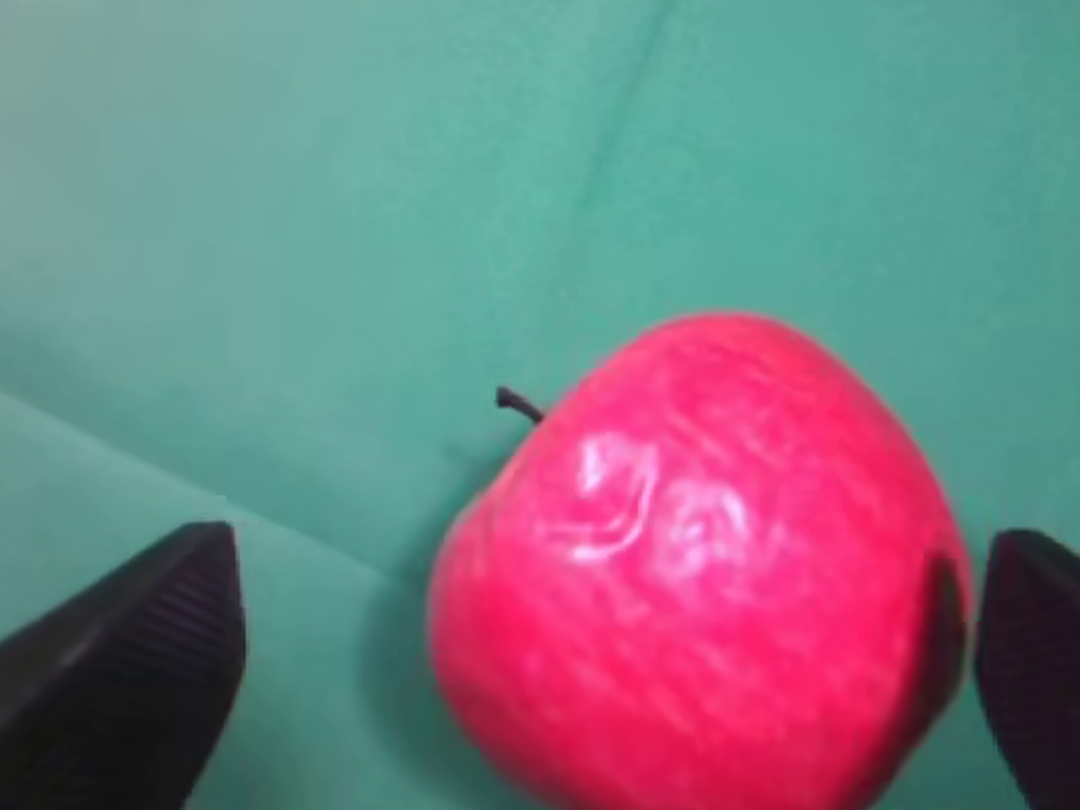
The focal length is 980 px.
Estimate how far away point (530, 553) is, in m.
0.121
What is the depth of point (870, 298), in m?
0.198
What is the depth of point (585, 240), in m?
0.198
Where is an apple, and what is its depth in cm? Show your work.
Position in the image: (696, 555)
Endpoints: (525, 442), (902, 763)
Apparent size = √((902 − 525)² + (763 − 442)²) = 495 px
Real size ≈ 6.3 cm
Distance from the camera = focal length × real size / apparent size = 980 × 6.3 / 495 = 12.5 cm
